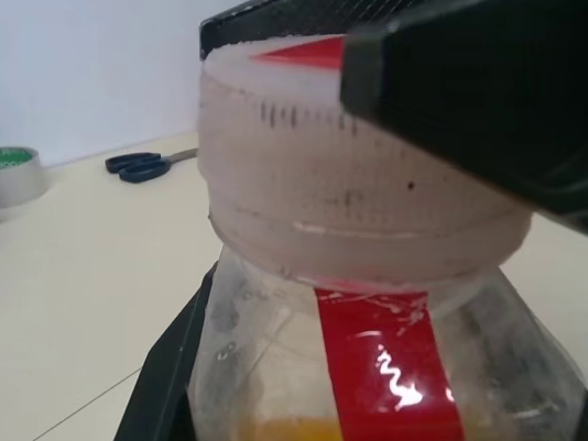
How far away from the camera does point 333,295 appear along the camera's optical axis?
2.43 inches

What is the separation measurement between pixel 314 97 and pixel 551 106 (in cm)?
2.9

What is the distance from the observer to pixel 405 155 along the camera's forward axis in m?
0.061

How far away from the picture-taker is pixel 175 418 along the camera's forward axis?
58 mm

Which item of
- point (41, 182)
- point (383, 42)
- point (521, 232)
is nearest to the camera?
point (383, 42)

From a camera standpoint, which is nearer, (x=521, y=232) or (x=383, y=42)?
(x=383, y=42)

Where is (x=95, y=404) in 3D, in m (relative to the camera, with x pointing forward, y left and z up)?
(0.275, 0.127, -0.118)

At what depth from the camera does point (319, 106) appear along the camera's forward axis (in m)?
0.061

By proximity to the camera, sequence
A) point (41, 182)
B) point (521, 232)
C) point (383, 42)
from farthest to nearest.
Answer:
point (41, 182) > point (521, 232) > point (383, 42)

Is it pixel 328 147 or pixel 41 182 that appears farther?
pixel 41 182

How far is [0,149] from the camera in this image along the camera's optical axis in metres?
0.528

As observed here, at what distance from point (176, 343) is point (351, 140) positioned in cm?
4.1

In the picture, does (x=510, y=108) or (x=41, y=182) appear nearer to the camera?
(x=510, y=108)

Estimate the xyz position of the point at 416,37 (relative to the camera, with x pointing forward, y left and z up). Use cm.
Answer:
(4.5, -1.3, 1.9)

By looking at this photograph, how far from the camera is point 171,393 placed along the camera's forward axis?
0.061 m

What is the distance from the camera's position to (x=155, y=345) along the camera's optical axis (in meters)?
0.070

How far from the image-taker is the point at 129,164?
60.0 cm

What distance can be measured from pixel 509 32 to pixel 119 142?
71.1cm

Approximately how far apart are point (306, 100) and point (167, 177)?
56.8 centimetres

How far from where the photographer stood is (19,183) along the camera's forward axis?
507 millimetres

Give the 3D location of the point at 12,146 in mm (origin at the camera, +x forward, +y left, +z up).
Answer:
(535, 348, 91)

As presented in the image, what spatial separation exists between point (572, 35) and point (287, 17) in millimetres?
42
